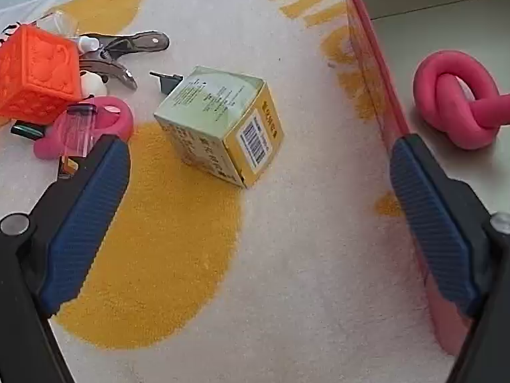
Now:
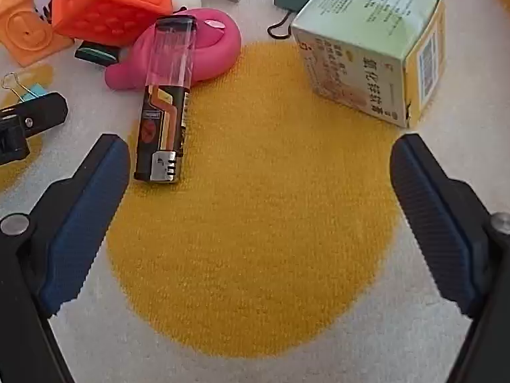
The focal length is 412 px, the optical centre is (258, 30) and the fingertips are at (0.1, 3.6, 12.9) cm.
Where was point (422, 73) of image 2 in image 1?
[248, 147]
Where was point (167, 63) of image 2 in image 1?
[75, 139]
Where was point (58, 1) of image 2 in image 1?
out of view
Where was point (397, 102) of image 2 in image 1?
[230, 169]
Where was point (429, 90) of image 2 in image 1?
[261, 158]
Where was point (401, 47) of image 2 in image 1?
[221, 130]
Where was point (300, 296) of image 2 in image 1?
[163, 306]
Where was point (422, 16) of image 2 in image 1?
[242, 106]
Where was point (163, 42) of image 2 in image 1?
[72, 123]
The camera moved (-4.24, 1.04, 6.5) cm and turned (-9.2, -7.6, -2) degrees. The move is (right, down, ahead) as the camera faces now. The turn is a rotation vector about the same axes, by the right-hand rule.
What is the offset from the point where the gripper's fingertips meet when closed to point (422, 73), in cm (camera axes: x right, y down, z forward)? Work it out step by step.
Match in image 1: (248, 147)
Lens distortion: too large to triangulate
Depth by eye: about 15.0 cm
Right of the camera: about 6.4 cm
Down from the camera: about 1.6 cm
From the fingertips = (right, down, depth) - fingertips = (6.4, 1.6, 15.0) - (0.1, 3.6, 12.9) = (6.3, -2.0, 2.1) cm
Would the fingertips close on that exact spot? no
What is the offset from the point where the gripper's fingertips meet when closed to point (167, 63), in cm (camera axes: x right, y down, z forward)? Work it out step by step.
Match in image 1: (75, 139)
Lens distortion: too large to triangulate
Depth by eye: about 19.5 cm
Right of the camera = (x - centre x) * depth / focal length = (167 - 258) * 19.5 / 412 = -4.3 cm
Down from the camera = (y - centre y) * depth / focal length = (63 - 30) * 19.5 / 412 = 1.6 cm
From the fingertips = (right, down, depth) - fingertips = (-4.3, 1.6, 19.5) - (0.1, 3.6, 12.9) = (-4.4, -2.0, 6.6) cm
Would the fingertips close on that exact spot? no
